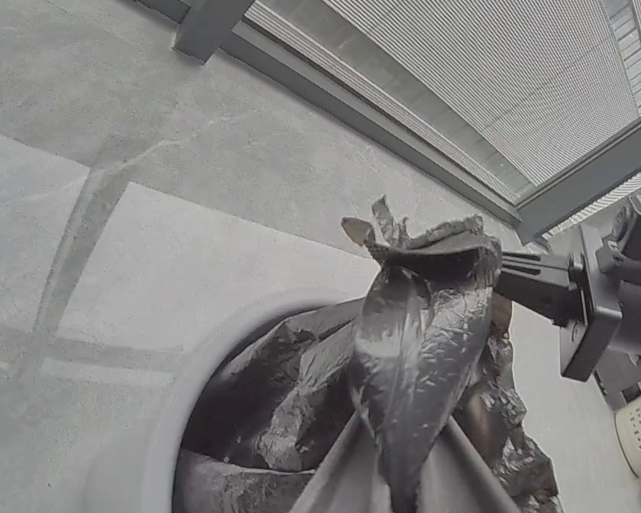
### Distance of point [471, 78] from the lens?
Roughly 90.5 centimetres

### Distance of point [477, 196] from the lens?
Roughly 127.3 centimetres

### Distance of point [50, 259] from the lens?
Roughly 35.0 centimetres

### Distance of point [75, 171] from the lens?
Roughly 40.3 centimetres

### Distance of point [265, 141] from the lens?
Roughly 66.3 centimetres

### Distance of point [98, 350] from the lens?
Roughly 34.8 centimetres

